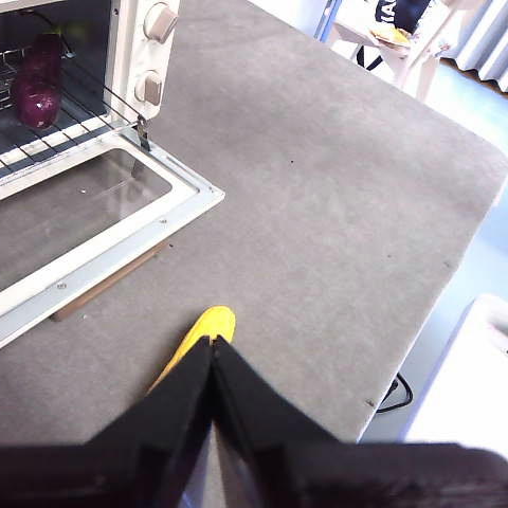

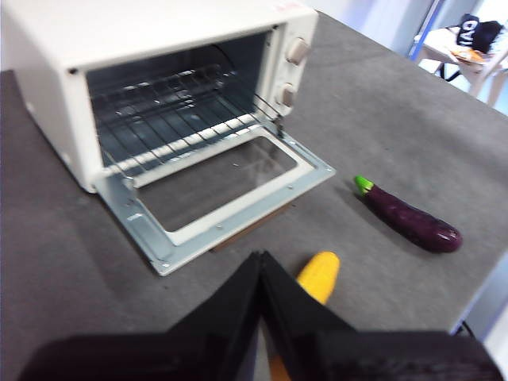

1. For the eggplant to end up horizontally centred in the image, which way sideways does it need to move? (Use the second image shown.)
left
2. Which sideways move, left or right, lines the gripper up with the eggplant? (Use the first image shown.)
left
